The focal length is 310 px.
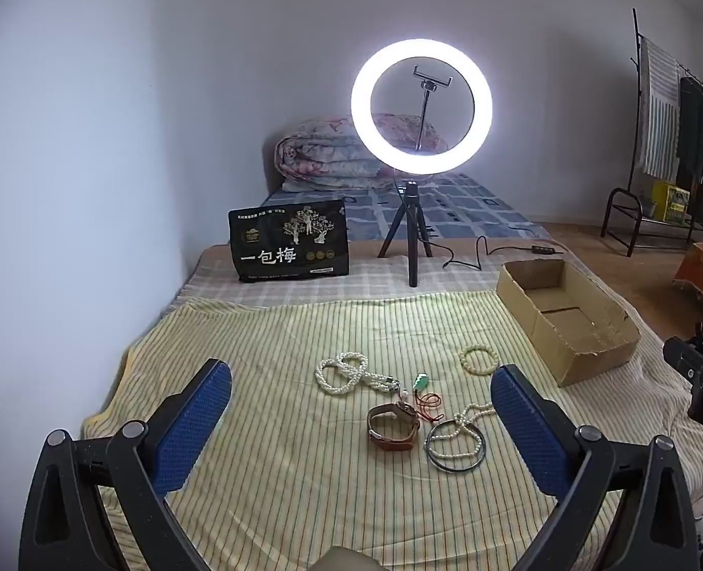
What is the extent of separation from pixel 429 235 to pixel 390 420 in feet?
2.05

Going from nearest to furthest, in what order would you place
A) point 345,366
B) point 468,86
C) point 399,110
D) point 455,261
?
1. point 345,366
2. point 468,86
3. point 455,261
4. point 399,110

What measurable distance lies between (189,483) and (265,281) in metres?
0.43

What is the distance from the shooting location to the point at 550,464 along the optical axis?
62mm

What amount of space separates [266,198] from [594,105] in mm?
2184

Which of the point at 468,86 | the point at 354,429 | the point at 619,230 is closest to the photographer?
the point at 354,429

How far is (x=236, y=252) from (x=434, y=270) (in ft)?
1.35

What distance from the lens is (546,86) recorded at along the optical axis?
138.2cm

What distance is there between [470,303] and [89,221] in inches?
25.11

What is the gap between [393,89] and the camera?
1483mm

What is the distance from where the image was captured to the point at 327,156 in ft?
4.06

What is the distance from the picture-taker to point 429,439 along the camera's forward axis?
1.037ft

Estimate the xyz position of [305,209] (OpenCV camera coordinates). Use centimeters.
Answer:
(-9.1, -14.8, 59.9)

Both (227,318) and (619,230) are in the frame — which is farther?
(619,230)

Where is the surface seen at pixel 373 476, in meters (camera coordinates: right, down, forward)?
(0.022, 0.199, 0.284)

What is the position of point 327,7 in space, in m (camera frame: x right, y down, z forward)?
(-0.141, -1.517, 1.211)

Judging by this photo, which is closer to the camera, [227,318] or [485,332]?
[485,332]

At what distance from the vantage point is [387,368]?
41.9cm

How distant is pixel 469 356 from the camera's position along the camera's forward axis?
1.403 ft

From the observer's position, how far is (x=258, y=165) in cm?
116.8

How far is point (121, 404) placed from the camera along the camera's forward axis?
0.33 metres

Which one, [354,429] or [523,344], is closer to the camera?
[354,429]

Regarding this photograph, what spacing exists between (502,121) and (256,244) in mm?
1701
